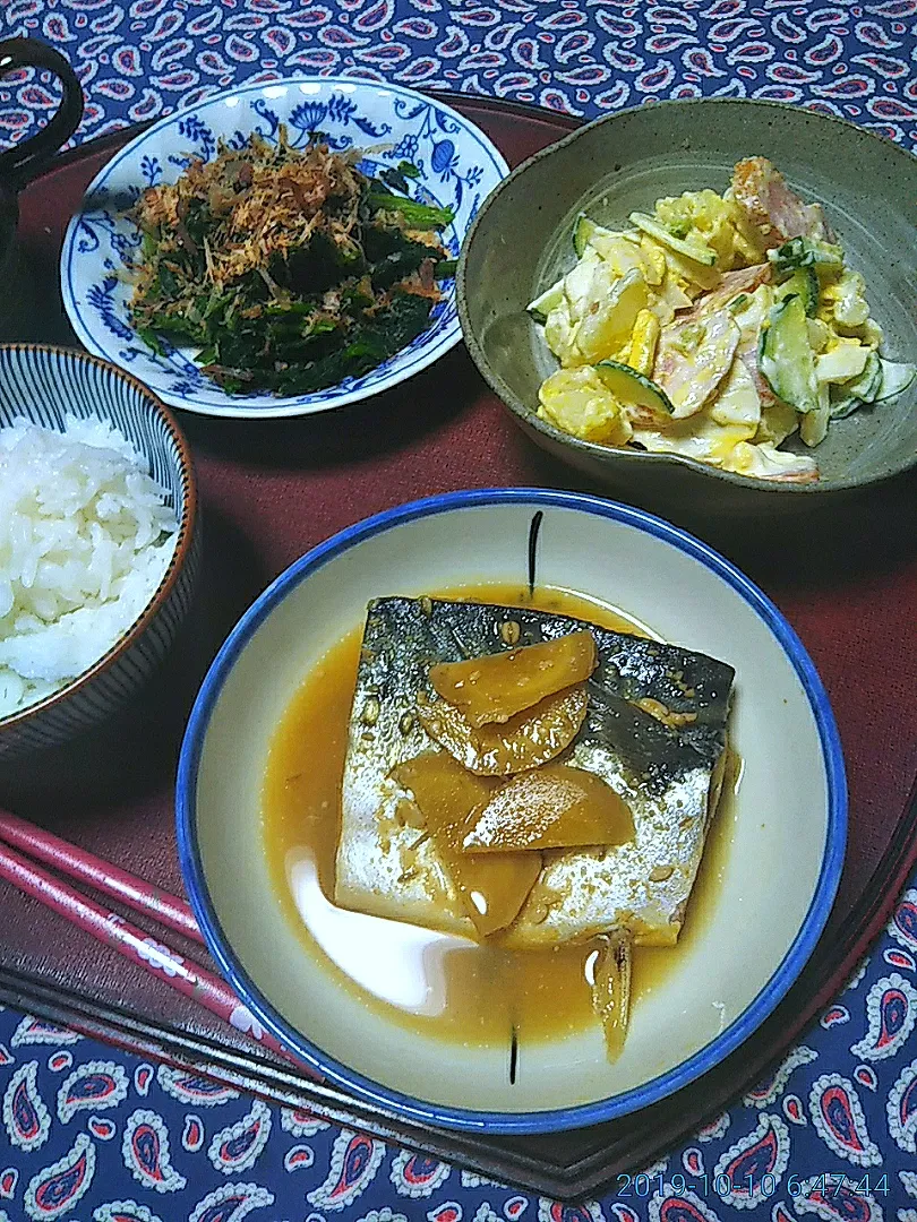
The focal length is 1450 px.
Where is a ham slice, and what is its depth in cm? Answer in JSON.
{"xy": [776, 204], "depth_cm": 47.0}
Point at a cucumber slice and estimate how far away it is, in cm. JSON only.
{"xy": [789, 355], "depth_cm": 44.7}
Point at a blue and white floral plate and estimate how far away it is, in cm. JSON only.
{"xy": [233, 121], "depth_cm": 52.6}
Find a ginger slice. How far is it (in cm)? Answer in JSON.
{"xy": [446, 833], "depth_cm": 38.7}
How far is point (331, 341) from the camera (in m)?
0.478
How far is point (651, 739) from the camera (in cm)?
39.4
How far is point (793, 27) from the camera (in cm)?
57.8
